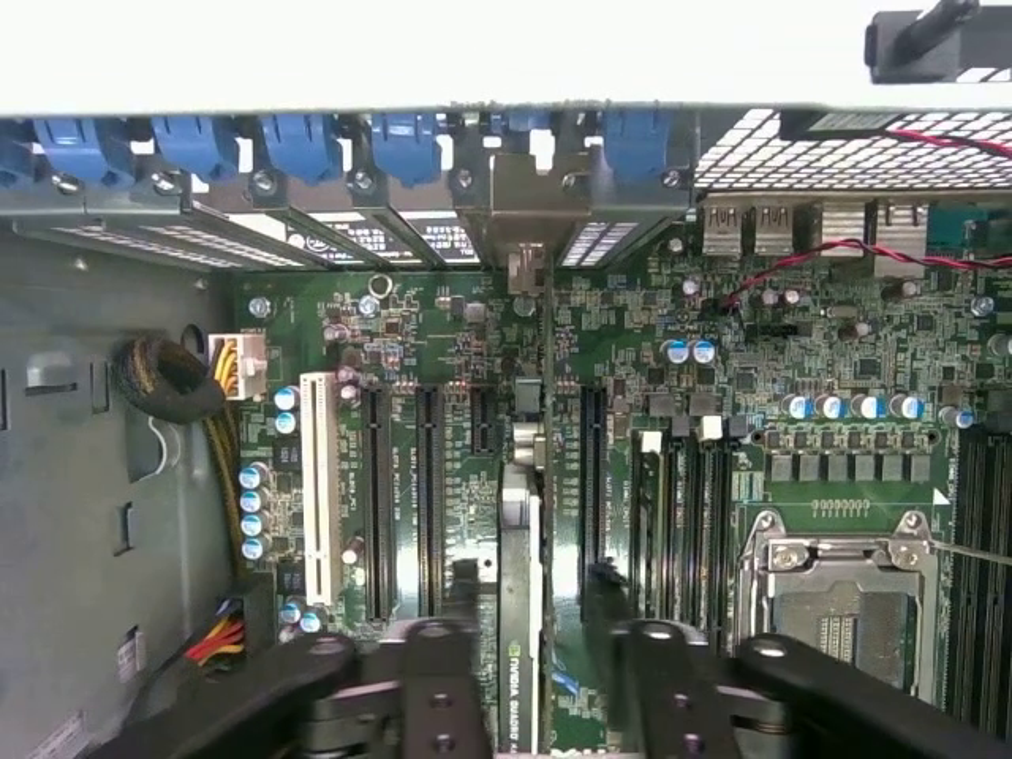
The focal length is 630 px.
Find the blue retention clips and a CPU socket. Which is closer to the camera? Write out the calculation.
Blue retention clips: pixel (301, 146), depth ≈ 11.1 cm
CPU socket: pixel (830, 593), depth ≈ 23.5 cm
Depths: 11.1 < 23.5
Closer to the camera: blue retention clips
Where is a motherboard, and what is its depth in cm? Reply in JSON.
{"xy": [759, 380], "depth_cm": 23.3}
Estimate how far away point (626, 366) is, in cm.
23.3
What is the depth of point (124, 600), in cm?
18.2
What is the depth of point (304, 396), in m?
0.226
